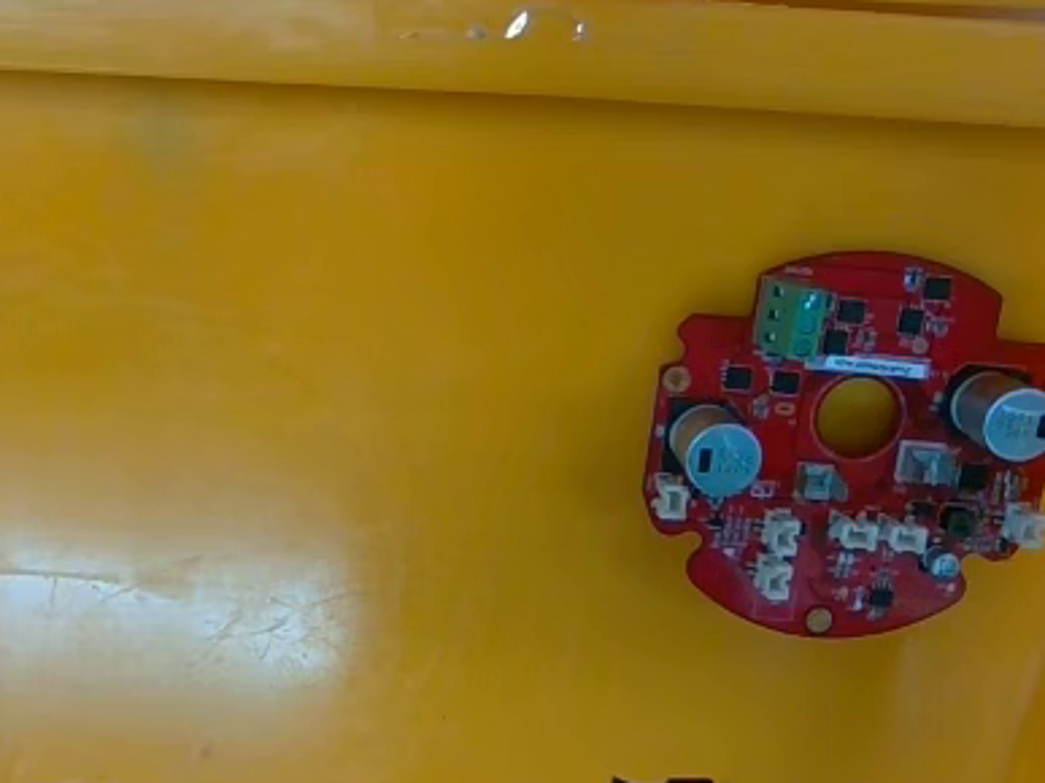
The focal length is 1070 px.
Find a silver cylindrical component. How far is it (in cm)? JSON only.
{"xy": [716, 454], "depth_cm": 22.3}
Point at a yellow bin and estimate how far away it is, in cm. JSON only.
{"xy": [238, 130], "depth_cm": 22.9}
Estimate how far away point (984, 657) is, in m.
0.271
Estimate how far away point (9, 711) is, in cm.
29.2
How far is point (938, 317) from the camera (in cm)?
23.3
